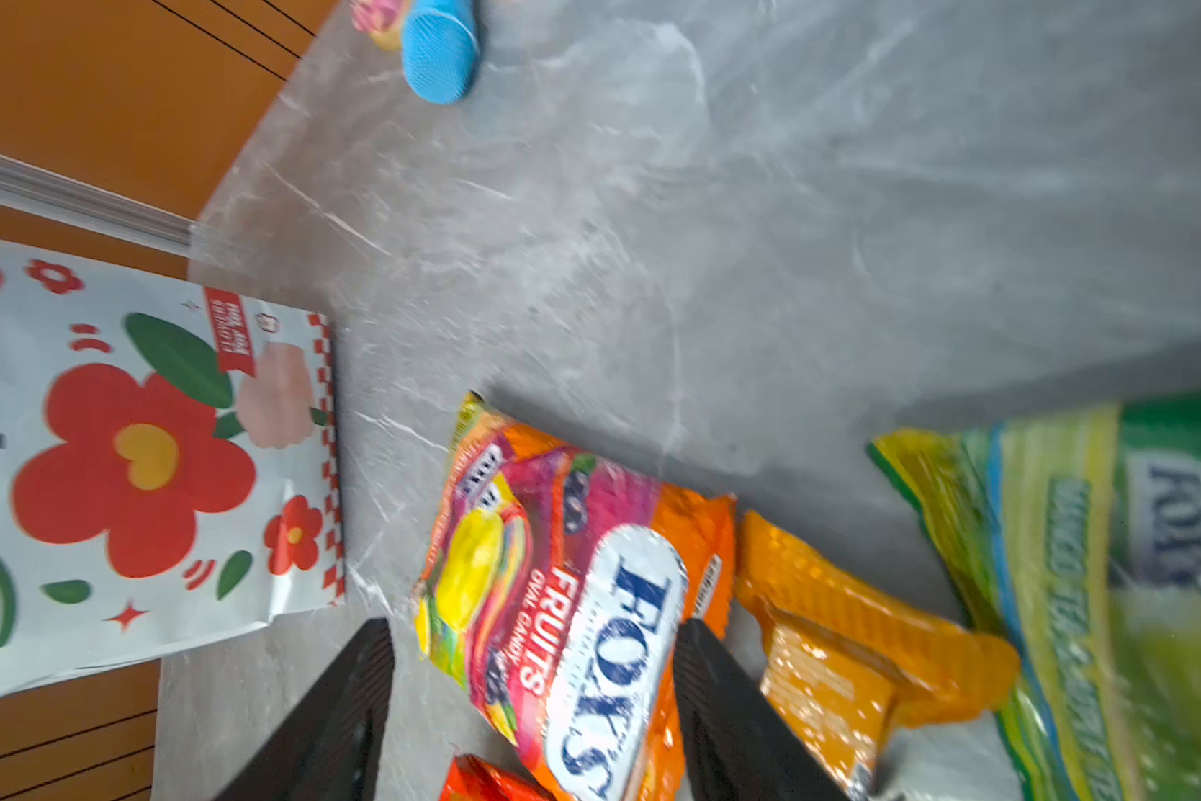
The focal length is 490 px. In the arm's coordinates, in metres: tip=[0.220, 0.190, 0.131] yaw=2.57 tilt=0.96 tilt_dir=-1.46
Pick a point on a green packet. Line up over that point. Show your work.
Green packet: pixel (1077, 511)
Spot straight below the gripper: (723, 570)
Offset right in the picture ≈ 0.086 m
Offset up in the picture ≈ 0.022 m
Picture right, in the arm's axes = (cos(yaw), sin(yaw)) = (cos(2.57), sin(2.57)) = (-0.841, 0.541)
Picture up, in the arm's axes = (-sin(yaw), cos(yaw)) = (-0.541, -0.841)
Move = offset right * picture right + offset up * picture up = 0.086 * (-0.841, 0.541) + 0.022 * (-0.541, -0.841) = (-0.084, 0.028) m
New position = tip + move = (0.220, 0.190) + (-0.084, 0.028) = (0.136, 0.218) m
Length of the move = sqrt((-0.084)^2 + 0.028^2) = 0.089 m
Lined up before the move (within 0.02 m)? 0.089 >= 0.02, so no
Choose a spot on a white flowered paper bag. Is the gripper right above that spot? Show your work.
White flowered paper bag: pixel (98, 508)
Spot straight below the gripper: (723, 570)
Offset right in the picture ≈ -0.246 m
Offset up in the picture ≈ 0.019 m
Picture right, in the arm's axes = (cos(yaw), sin(yaw)) = (cos(2.57), sin(2.57)) = (-0.841, 0.541)
Picture up, in the arm's axes = (-sin(yaw), cos(yaw)) = (-0.541, -0.841)
Move = offset right * picture right + offset up * picture up = -0.246 * (-0.841, 0.541) + 0.019 * (-0.541, -0.841) = (0.197, -0.149) m
New position = tip + move = (0.220, 0.190) + (0.197, -0.149) = (0.417, 0.041) m
Length of the move = sqrt(0.197^2 + (-0.149)^2) = 0.247 m
Lined up (within 0.02 m)? 0.247 >= 0.02, so no
